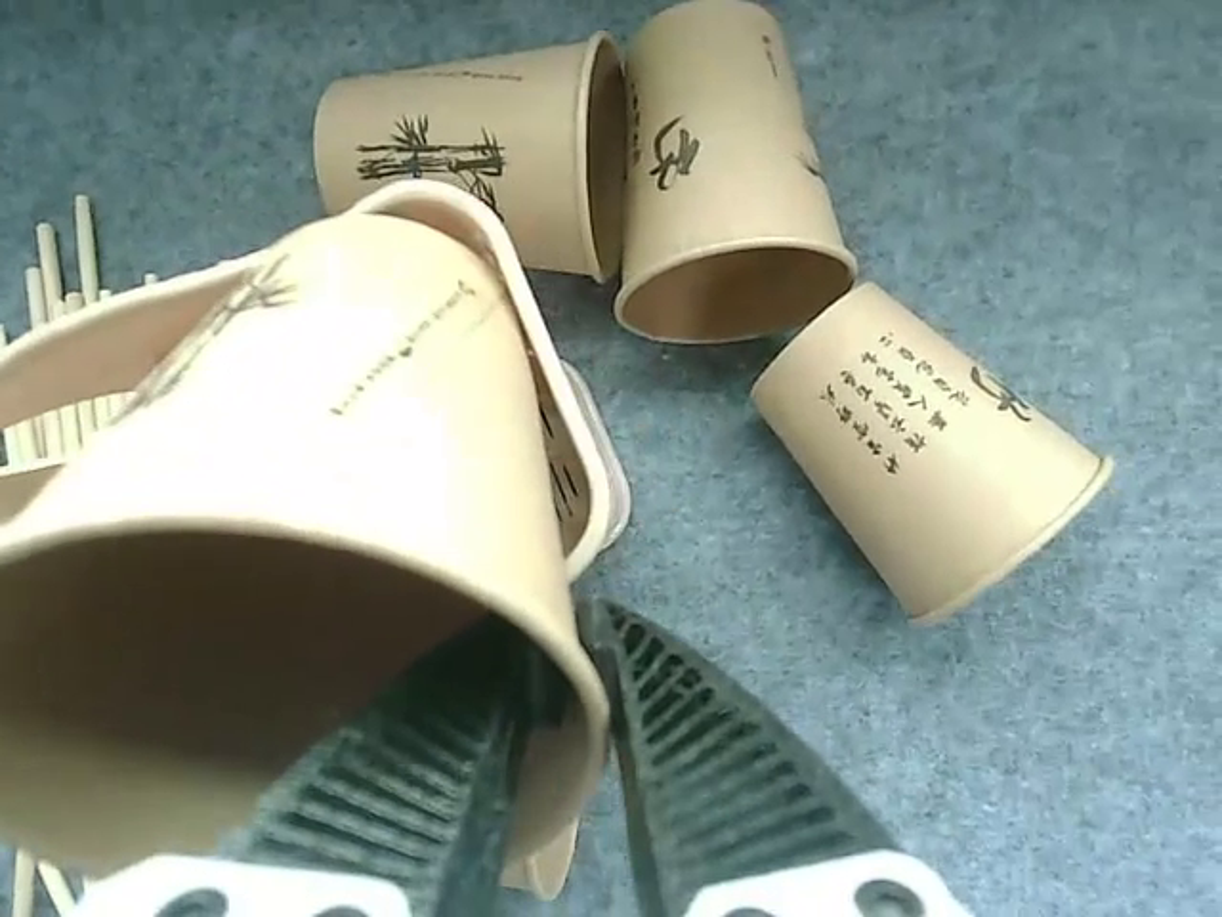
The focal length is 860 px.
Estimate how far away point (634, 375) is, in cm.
30.4
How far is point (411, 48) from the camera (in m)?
0.32
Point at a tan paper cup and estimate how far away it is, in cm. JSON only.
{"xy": [936, 463], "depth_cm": 23.7}
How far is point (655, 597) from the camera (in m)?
0.29
